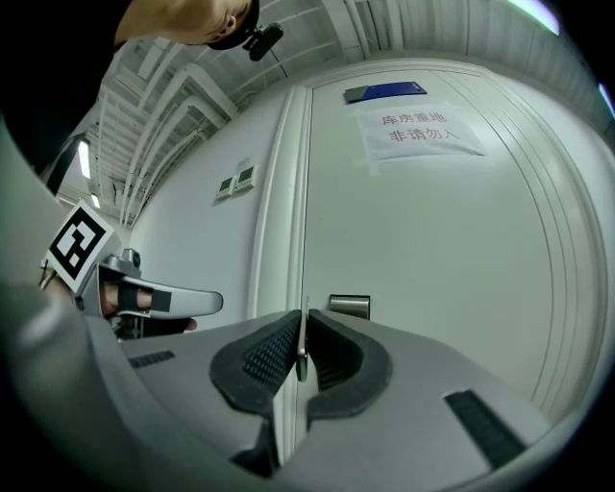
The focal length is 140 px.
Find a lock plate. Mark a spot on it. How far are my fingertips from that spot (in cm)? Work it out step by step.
Where the fingertips would meet: pixel (299, 311), depth ≈ 10.7 cm
Lock plate: pixel (349, 306), depth ≈ 22.6 cm
Ahead = object depth - fingertip depth = 22.6 - 10.7 = 11.9 cm
Right of the fingertips ≈ 7.6 cm
Down from the fingertips ≈ 5.2 cm
Distance = √(ahead² + right² + down²) = √(11.9² + 7.6² + 5.2²) = 15.0 cm
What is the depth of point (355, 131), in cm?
32.6
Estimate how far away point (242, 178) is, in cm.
44.3
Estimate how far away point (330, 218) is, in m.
0.292
